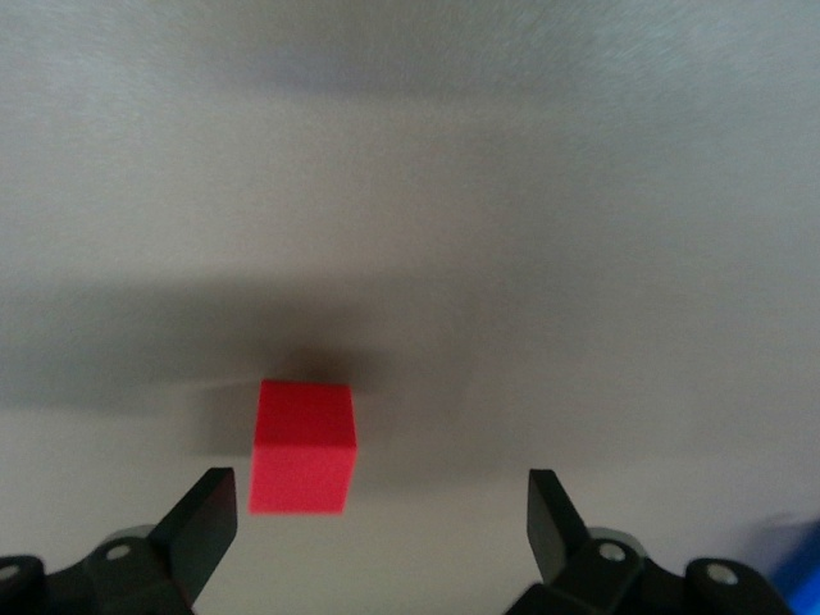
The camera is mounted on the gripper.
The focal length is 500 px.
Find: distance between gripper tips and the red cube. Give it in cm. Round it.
3 centimetres
